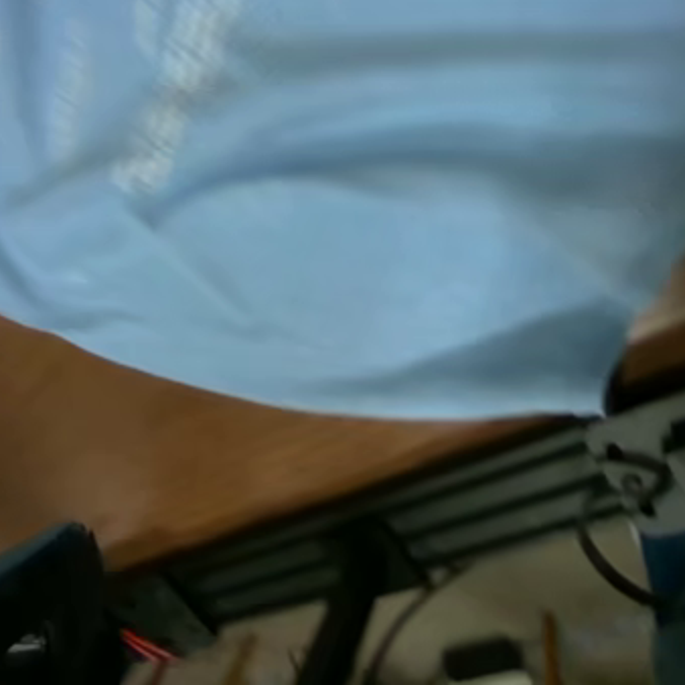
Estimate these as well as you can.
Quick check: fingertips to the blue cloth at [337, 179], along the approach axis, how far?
That'd be 9.3 inches.

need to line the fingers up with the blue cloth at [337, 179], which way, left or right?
Left.

